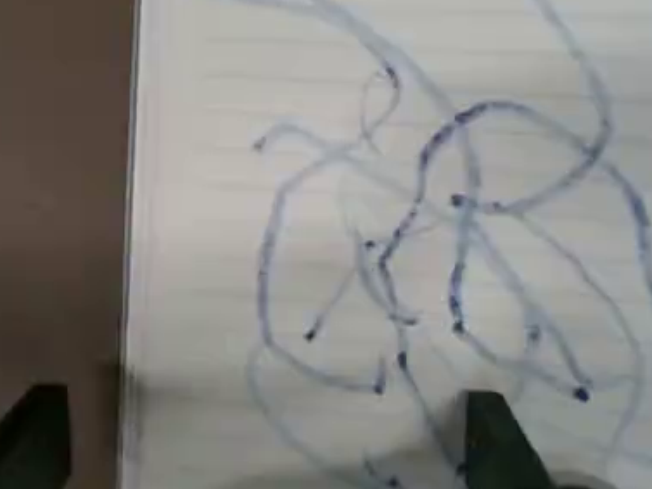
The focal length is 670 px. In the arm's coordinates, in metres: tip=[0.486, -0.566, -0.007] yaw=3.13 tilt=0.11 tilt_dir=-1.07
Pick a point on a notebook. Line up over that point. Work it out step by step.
Notebook: at (488, 120)
Going straight down, the gripper lands at: (270, 398)
Gap right in the picture ≈ 0.047 m
Gap up in the picture ≈ 0.064 m
Picture right, in the arm's axes = (cos(yaw), sin(yaw)) = (cos(3.13), sin(3.13)) = (-1.000, 0.012)
Picture up, in the arm's axes = (-sin(yaw), cos(yaw)) = (-0.012, -1.000)
Move = gap right × picture right + gap up × picture up = 0.047 × (-1.000, 0.012) + 0.064 × (-0.012, -1.000) = (-0.048, -0.063) m
Goal = tip + move = (0.486, -0.566) + (-0.048, -0.063) = (0.438, -0.629) m
Length of the move = √((-0.048)² + (-0.063)²) = 0.079 m
Lined up to begin with (within 0.02 m)? 0.079 ≥ 0.02, so no
